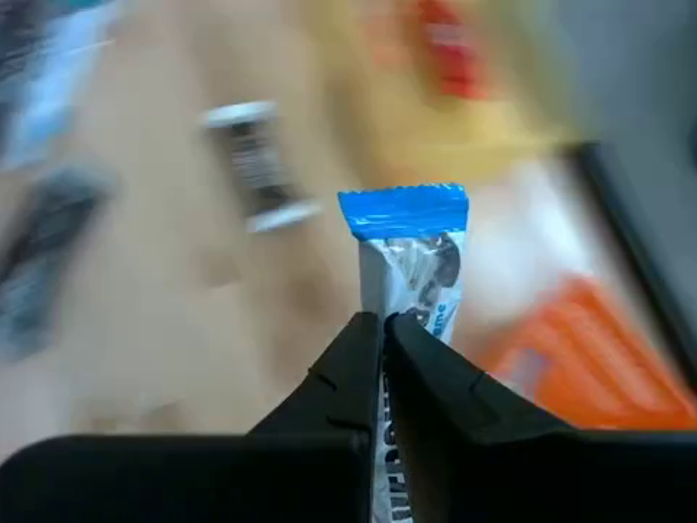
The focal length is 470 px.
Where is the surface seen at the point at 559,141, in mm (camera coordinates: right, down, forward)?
(121, -68, 269)

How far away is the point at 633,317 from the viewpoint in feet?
1.111

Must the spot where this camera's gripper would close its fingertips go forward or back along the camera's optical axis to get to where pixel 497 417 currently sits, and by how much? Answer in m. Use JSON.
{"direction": "back", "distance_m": 0.046}

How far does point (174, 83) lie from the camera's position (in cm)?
26.1

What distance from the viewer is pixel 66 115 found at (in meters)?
0.234

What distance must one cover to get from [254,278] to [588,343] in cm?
19.4

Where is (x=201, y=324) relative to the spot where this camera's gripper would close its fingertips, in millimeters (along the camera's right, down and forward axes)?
(-82, 13, 120)

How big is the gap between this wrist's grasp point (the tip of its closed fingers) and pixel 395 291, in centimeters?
1.1

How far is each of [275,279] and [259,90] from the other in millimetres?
116

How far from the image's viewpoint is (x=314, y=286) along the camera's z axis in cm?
25.7

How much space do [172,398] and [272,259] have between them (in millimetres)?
84

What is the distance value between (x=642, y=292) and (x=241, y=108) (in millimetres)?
306

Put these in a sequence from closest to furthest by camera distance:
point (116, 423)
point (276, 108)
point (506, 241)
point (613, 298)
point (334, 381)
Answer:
point (334, 381)
point (116, 423)
point (276, 108)
point (506, 241)
point (613, 298)

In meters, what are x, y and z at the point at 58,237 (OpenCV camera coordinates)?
(-0.129, -0.011, 0.209)

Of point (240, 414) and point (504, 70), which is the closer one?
point (240, 414)

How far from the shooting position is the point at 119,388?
0.209 meters

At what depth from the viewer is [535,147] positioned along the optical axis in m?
0.265

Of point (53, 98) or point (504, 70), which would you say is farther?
point (504, 70)

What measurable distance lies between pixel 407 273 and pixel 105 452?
0.086m

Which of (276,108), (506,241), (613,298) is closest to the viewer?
(276,108)

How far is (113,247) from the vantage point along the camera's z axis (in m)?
0.225

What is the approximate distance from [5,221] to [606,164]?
38.2 cm

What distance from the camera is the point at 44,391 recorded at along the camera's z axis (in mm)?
198

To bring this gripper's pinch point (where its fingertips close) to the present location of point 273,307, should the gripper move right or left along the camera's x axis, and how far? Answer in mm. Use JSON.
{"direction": "left", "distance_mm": 49}

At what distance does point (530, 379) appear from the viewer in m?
0.282

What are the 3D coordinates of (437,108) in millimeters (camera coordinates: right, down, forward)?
(61, -105, 324)

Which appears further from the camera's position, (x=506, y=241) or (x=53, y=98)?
(x=506, y=241)
